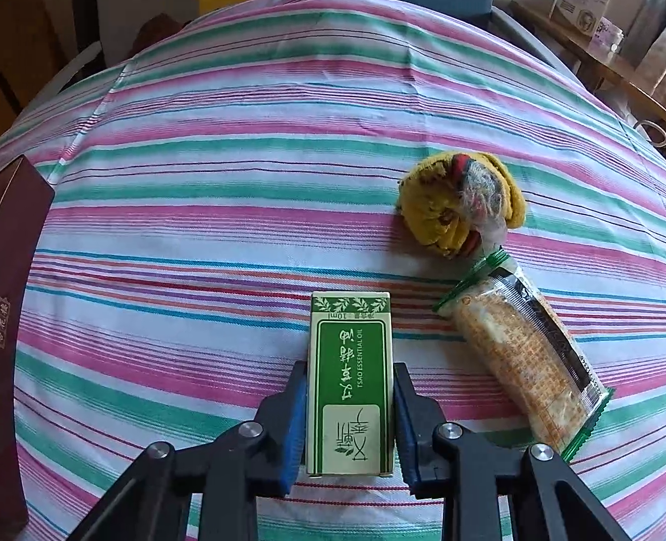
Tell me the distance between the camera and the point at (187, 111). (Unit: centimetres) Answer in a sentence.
Relative to the camera, the point at (187, 111) sits at a depth of 22 cm.
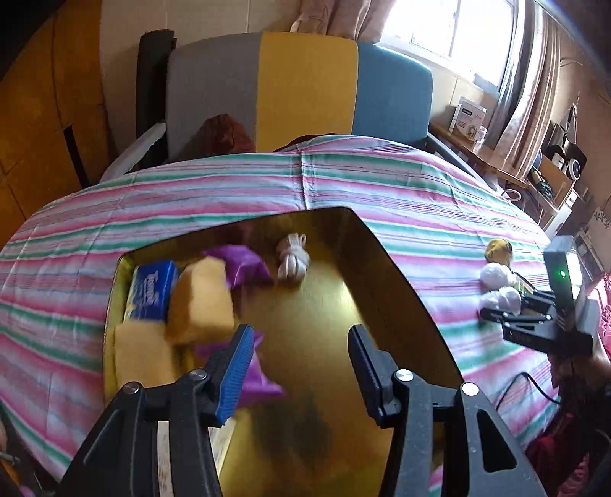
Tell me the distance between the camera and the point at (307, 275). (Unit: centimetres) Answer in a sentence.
Relative to the camera, the point at (307, 275) sits at a depth of 27 cm.
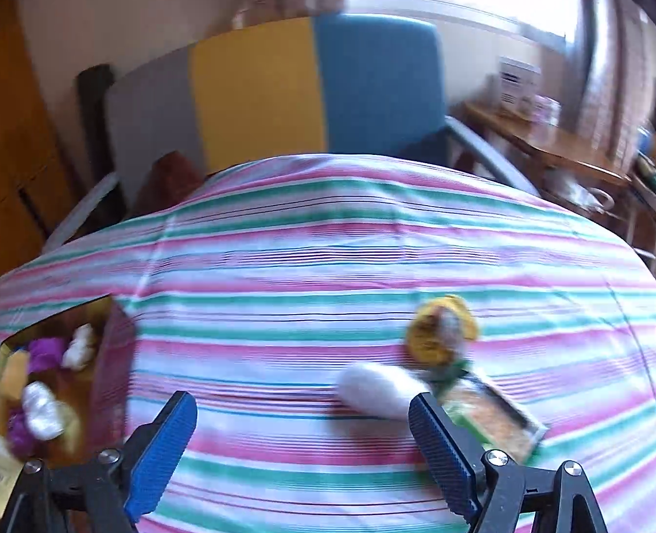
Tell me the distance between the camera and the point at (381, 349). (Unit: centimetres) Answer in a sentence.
Relative to the camera, the point at (381, 349) sits at a depth of 26 cm.
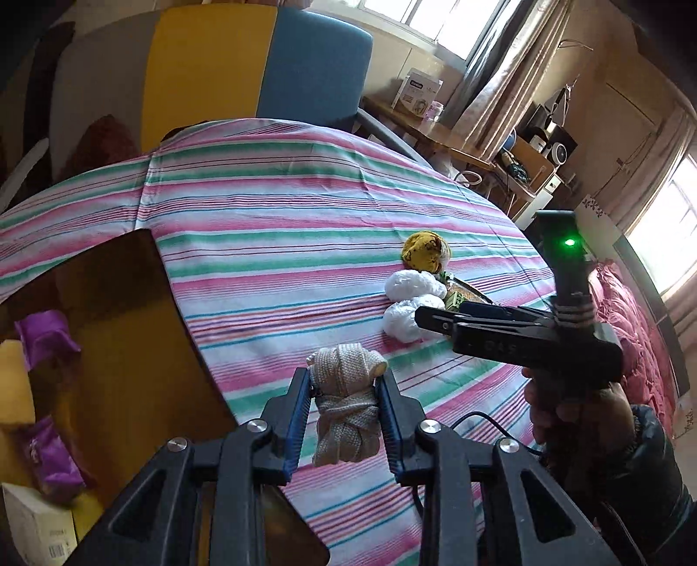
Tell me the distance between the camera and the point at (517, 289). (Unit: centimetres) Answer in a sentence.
Relative to the camera, the point at (517, 289) sits at a depth of 44 cm.
